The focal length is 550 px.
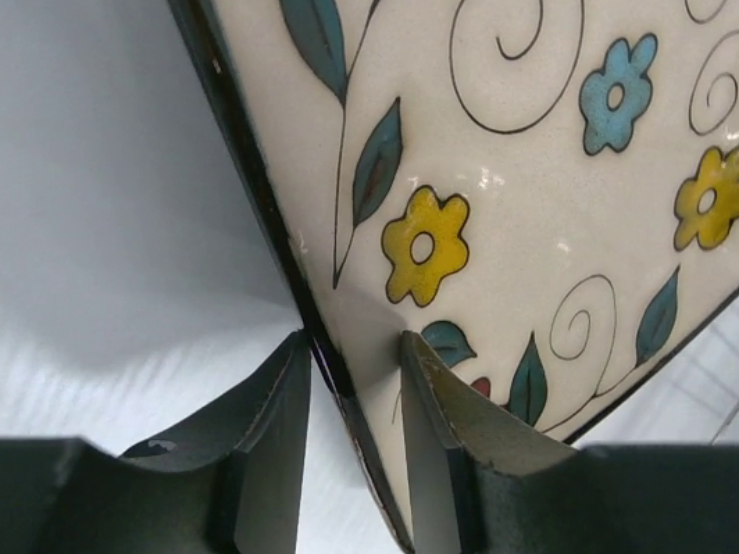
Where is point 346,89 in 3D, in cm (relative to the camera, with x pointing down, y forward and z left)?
(-4.0, 11.7, 0.5)

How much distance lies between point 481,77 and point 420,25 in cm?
2.3

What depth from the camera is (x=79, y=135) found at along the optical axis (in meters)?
0.11

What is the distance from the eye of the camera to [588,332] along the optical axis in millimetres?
205

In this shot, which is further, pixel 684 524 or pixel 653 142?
pixel 653 142

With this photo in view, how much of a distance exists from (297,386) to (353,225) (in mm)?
40

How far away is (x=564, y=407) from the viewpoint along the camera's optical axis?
212 millimetres

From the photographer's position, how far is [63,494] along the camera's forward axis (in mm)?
31

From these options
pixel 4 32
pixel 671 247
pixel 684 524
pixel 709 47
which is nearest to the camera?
pixel 684 524

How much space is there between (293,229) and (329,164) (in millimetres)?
17

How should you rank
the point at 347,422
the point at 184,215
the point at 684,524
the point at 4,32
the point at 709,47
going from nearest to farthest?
1. the point at 684,524
2. the point at 4,32
3. the point at 184,215
4. the point at 347,422
5. the point at 709,47

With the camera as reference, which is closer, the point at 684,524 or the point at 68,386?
the point at 684,524

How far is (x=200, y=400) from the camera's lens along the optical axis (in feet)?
0.50

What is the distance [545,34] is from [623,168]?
0.202 ft

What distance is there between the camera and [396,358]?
15.3 centimetres

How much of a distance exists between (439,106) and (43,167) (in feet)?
0.29

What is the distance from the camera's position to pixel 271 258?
0.15 metres

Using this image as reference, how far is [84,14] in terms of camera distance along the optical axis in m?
0.10

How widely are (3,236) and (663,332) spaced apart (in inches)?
9.48

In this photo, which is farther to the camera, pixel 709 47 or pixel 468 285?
pixel 709 47

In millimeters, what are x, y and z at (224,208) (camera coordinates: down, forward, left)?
(-17, 133, 35)

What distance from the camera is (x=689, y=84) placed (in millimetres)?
185

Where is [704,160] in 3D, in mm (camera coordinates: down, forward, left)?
(-44, 206, -127)
